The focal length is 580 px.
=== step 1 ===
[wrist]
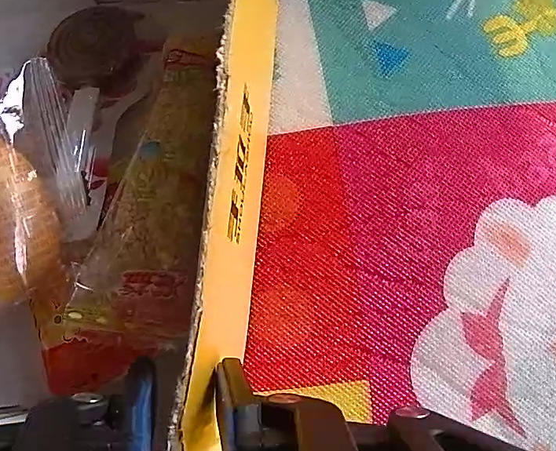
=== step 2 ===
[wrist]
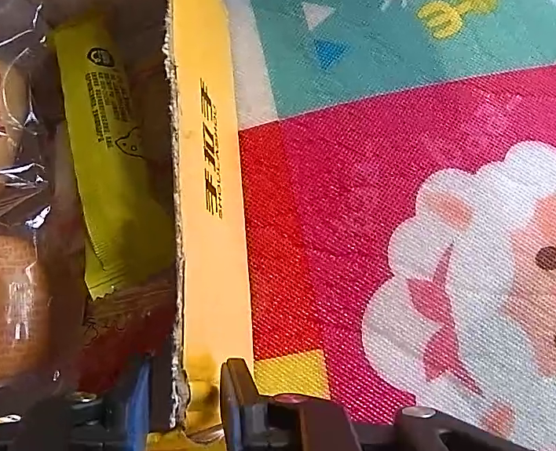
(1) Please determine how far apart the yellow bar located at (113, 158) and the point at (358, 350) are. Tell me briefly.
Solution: roughly 0.12 m
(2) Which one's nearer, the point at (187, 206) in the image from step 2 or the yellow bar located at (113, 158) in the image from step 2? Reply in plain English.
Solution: Should be the point at (187, 206) in the image from step 2.
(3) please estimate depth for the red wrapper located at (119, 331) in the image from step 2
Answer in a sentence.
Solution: It's 0.20 m away.
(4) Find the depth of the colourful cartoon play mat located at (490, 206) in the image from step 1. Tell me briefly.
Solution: 0.22 m, roughly.
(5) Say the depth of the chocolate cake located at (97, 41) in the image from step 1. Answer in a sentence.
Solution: I'd say 0.20 m.
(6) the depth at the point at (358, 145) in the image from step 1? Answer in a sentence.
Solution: It's 0.23 m away.
